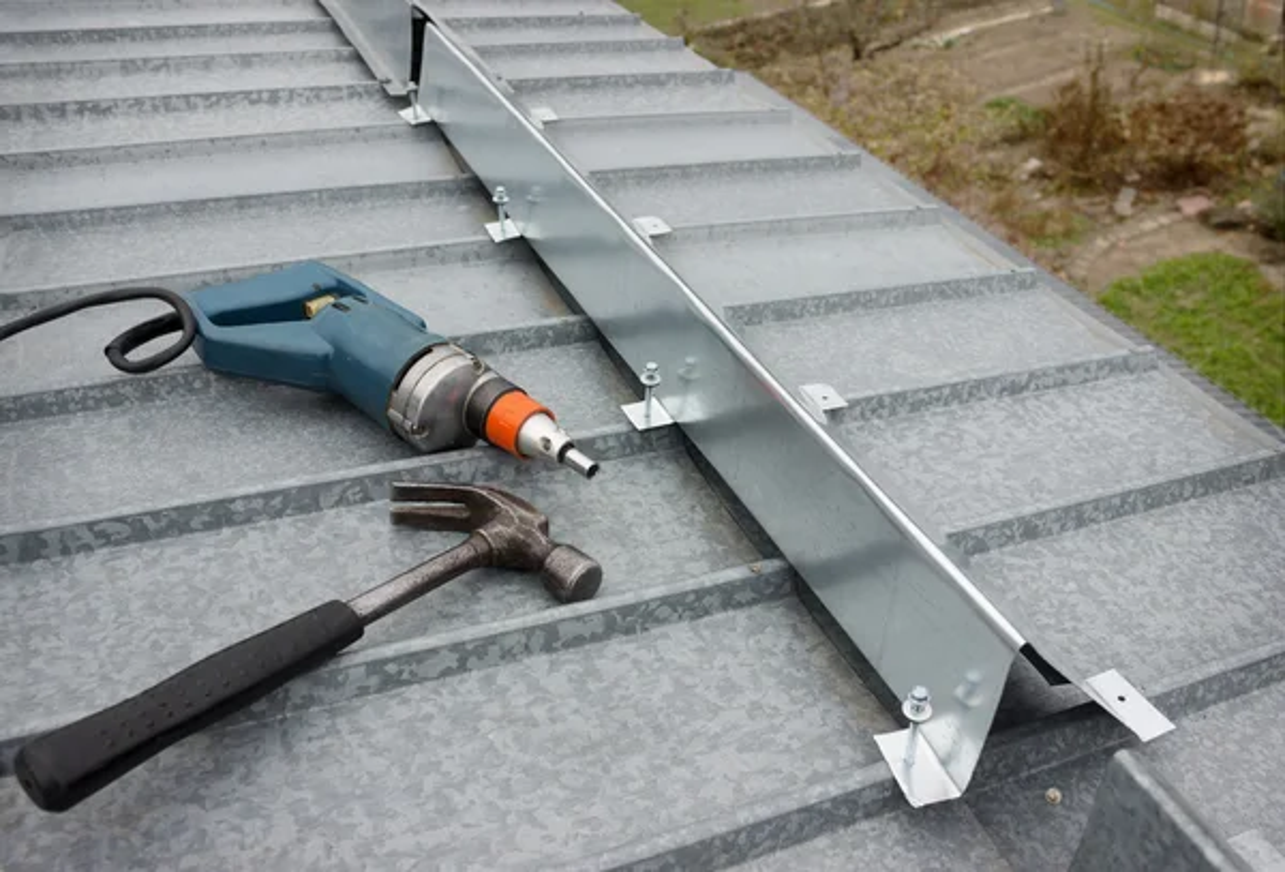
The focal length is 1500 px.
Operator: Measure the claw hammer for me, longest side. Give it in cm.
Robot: 30.4
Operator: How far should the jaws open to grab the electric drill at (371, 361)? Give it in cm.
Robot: 7.2
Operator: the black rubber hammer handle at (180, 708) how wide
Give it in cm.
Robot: 3.0
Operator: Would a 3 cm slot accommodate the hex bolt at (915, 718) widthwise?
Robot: Yep
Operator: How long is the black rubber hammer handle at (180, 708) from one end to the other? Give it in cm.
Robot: 18.6
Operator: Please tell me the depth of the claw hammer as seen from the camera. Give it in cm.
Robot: 79.1
